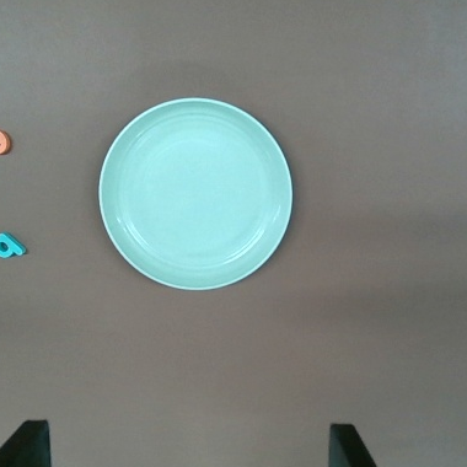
sensor-to-round pale mint-green plate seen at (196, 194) distance:
0.506 m.
wrist-cam vertical offset from the gripper's centerline to the round pale mint-green plate:
0.090 m up.
